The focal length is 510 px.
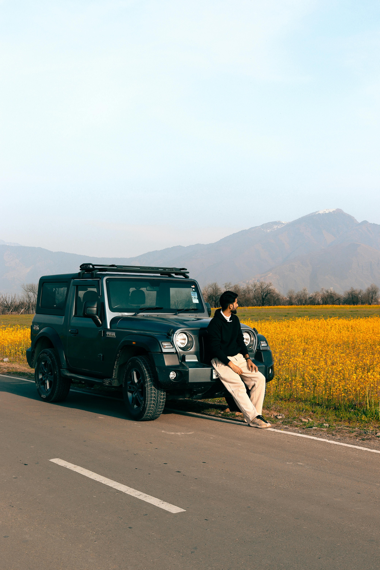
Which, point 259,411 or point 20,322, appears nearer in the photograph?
point 259,411

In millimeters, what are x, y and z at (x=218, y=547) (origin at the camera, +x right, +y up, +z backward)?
(199, -1836, -3570)

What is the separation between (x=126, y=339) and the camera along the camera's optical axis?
24.8 ft

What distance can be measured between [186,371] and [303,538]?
3.45 meters

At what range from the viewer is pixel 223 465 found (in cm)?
543

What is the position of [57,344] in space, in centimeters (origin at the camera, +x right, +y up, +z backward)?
(-237, -106, -911)

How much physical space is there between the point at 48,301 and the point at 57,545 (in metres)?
6.66

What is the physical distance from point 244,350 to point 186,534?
3.83 m

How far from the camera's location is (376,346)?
14641 millimetres

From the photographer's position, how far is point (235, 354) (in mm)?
7230

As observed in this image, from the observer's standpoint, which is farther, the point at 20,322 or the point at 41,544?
the point at 20,322

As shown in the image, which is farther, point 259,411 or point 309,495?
point 259,411

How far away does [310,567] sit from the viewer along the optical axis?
3309 millimetres

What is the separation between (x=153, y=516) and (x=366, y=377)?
646 cm

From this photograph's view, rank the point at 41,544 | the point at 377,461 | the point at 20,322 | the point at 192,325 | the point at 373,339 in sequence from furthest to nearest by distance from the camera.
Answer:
the point at 20,322, the point at 373,339, the point at 192,325, the point at 377,461, the point at 41,544

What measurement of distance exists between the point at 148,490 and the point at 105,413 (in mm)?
3662

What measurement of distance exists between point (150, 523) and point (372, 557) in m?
1.61

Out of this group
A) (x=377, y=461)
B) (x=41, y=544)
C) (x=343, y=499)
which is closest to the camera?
(x=41, y=544)

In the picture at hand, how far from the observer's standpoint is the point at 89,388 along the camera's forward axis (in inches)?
441

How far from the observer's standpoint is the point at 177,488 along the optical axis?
4.72 m

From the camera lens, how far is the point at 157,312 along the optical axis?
8.41 m

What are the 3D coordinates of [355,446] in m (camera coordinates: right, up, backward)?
(2.07, -2.01, -6.39)

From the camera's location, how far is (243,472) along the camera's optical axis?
5.19m
